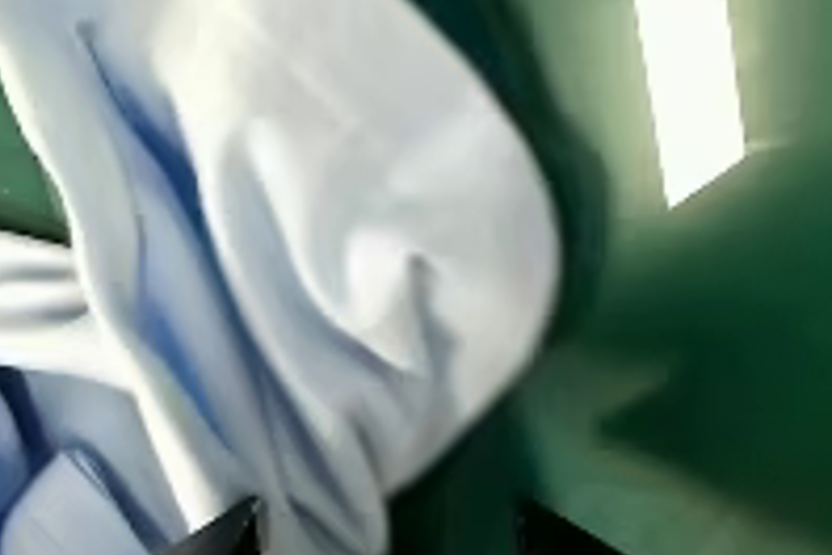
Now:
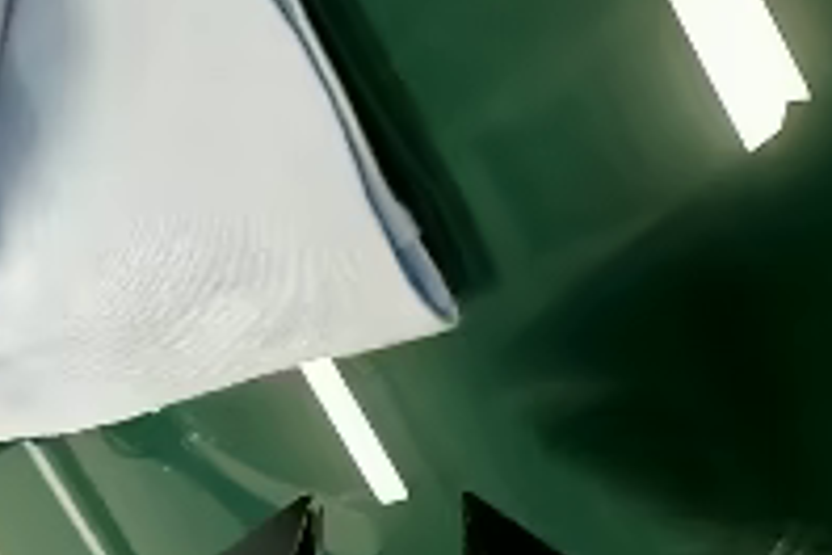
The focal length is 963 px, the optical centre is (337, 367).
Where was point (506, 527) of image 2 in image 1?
on the gripper
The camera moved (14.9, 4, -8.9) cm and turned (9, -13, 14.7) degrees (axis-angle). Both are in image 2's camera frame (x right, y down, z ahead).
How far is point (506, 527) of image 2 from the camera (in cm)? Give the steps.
In image 1: it moves with the camera, so can't triangulate
Depth: about 17.4 cm
